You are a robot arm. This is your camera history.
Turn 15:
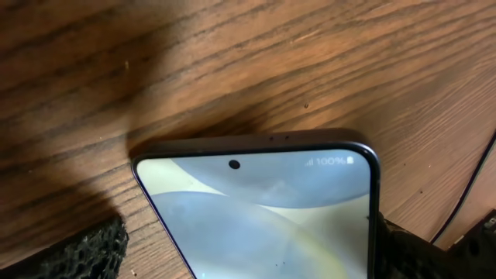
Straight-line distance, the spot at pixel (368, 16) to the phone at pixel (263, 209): 9.6 cm.
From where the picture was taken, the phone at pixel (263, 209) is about 7.8 cm away.
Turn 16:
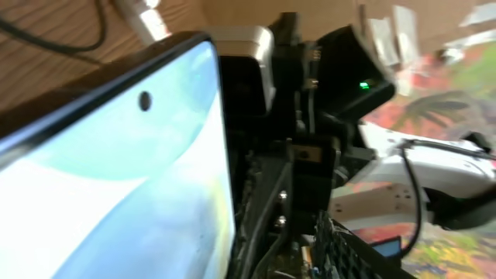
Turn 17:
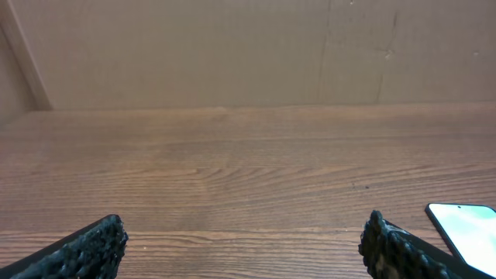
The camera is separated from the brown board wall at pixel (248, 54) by 55.2 cm.
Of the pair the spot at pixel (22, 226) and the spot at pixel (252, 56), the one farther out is the spot at pixel (252, 56).
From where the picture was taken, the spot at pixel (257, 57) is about 55.5 cm away.
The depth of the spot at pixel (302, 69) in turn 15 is 10.6 cm.
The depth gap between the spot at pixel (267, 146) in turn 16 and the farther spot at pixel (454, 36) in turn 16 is 59.8 cm.
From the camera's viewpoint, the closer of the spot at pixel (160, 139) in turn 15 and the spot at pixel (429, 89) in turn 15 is the spot at pixel (160, 139) in turn 15.
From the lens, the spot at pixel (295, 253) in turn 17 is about 27.0 cm away.
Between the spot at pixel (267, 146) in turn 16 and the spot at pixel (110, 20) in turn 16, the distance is 32.9 cm.
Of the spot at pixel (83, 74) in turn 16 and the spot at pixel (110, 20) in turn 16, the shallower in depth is the spot at pixel (83, 74) in turn 16.
